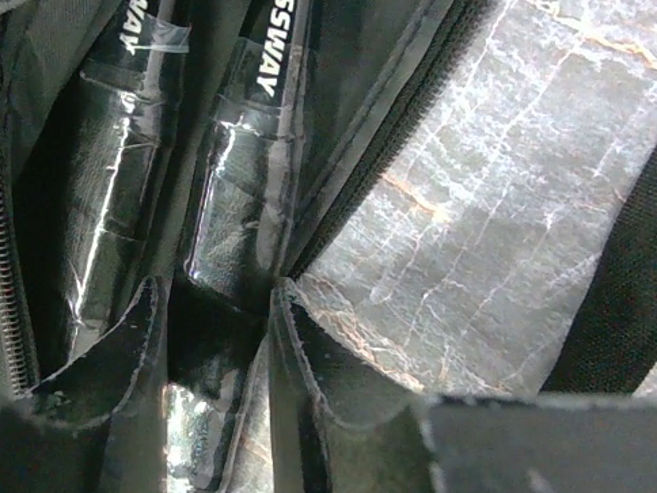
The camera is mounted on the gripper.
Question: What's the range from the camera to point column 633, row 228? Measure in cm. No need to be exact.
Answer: About 14 centimetres from the camera.

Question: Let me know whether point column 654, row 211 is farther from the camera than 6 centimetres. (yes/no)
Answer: Yes.

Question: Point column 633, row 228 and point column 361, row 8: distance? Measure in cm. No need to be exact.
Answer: Looks like 8 centimetres.

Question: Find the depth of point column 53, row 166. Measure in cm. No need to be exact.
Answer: Roughly 14 centimetres.

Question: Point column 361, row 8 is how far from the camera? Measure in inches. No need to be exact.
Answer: Around 5 inches.

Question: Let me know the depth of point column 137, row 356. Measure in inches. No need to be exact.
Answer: That's 4 inches.

